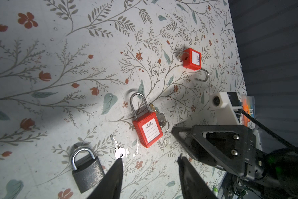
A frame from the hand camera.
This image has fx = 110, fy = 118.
**Question:** Distance of the dark grey padlock located at (87, 170) from the gripper fingertips?
(A) 8 inches
(B) 4 inches
**Answer:** B

**Question:** left or right of the jaws: the small silver key located at (118, 149)
(A) left
(B) right
**Answer:** A

**Question:** In gripper-forward terms, how far away is the red padlock located at (149, 132) from the tips?
(A) 3 inches
(B) 2 inches
**Answer:** A

